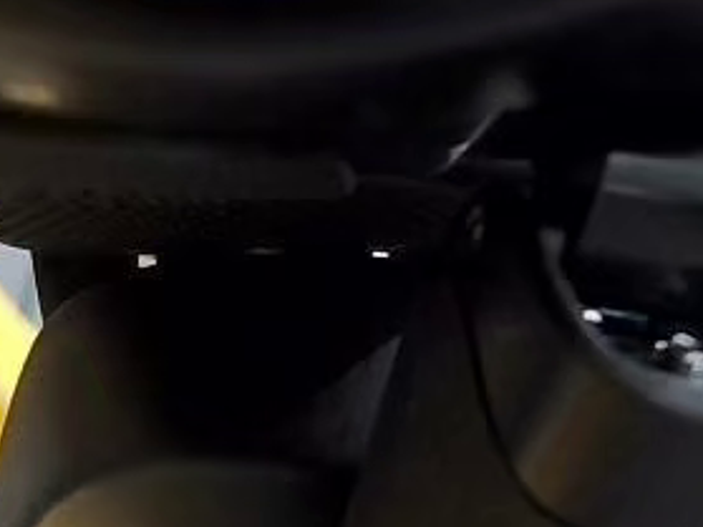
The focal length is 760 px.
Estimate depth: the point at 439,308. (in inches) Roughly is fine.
I'd estimate 3 in.

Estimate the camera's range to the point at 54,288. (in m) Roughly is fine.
Its depth is about 0.10 m.

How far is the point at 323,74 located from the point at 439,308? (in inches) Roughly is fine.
Around 1 in, point to point.

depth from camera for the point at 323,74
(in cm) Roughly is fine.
Maybe 6 cm.

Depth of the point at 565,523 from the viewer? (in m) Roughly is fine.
Looks like 0.06 m.

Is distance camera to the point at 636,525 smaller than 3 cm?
no

